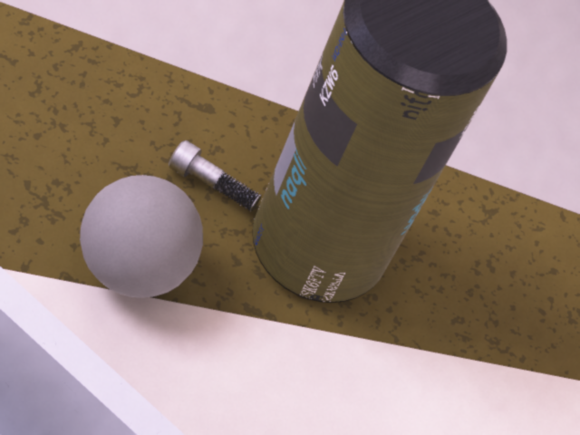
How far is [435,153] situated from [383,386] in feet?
0.334

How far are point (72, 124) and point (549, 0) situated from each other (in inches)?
45.41

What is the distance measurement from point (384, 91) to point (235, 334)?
125 mm

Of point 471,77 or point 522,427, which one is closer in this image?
point 471,77

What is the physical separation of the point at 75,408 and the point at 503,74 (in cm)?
117.8

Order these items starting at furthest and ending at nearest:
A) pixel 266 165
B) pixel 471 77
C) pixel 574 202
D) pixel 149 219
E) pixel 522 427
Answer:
pixel 574 202 > pixel 266 165 > pixel 522 427 > pixel 149 219 > pixel 471 77

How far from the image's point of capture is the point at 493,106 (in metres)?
1.517

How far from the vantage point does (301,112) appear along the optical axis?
0.485 metres

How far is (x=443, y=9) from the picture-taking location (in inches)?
17.65

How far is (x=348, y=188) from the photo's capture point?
1.566ft

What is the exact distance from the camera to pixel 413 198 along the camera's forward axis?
486 millimetres

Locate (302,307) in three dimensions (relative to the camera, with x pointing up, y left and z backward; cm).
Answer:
(-3.3, -0.5, -53.6)

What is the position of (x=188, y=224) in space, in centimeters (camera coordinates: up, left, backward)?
(-0.2, 3.5, -49.6)

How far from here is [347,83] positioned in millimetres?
447

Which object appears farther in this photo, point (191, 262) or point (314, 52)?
point (314, 52)

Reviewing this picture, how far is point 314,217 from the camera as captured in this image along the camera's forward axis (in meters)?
0.497

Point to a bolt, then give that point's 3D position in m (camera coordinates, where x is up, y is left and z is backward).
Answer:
[211,175], at (0.016, 0.030, -0.547)

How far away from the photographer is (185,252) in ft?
1.623
